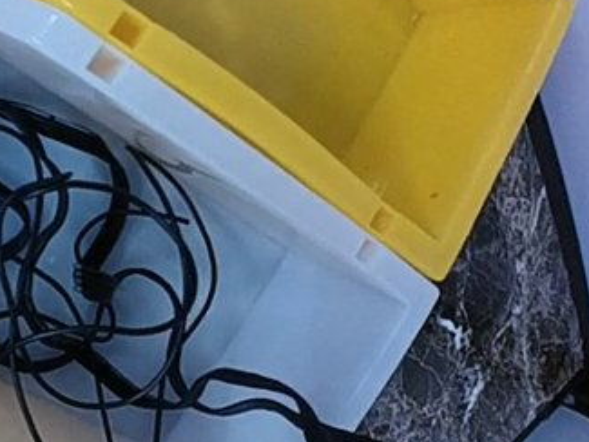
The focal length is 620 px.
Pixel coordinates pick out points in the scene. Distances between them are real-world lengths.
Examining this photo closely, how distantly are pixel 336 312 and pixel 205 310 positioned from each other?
5.7cm

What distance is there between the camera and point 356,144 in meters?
0.256

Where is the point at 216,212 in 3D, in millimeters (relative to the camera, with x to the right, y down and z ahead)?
(-29, -3, 233)

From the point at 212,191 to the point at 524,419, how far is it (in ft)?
0.901

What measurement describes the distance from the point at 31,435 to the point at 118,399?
4.9 cm

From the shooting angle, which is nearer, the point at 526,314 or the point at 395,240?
the point at 395,240

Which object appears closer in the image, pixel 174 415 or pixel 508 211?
pixel 174 415

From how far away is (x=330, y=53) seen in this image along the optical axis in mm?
246

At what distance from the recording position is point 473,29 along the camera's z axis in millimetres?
231

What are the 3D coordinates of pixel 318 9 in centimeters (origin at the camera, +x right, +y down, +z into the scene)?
(1.1, -8.4, 24.0)

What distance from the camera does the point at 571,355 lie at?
381 millimetres

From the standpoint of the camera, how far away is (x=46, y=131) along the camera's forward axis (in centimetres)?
18.5

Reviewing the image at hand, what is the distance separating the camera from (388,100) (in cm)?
25.4

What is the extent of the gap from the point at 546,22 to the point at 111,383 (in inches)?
7.97

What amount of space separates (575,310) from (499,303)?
0.081 metres

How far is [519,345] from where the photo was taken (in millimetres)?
348

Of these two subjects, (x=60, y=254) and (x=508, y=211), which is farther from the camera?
(x=508, y=211)

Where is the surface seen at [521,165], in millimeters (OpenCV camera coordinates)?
(122, -29, 320)

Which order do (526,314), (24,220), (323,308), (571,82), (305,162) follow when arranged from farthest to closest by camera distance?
1. (526,314)
2. (571,82)
3. (323,308)
4. (24,220)
5. (305,162)

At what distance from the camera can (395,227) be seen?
7.11 inches

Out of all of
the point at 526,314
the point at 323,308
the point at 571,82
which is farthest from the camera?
the point at 526,314

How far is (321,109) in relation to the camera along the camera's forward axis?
248 millimetres

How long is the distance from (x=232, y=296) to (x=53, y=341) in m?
0.074
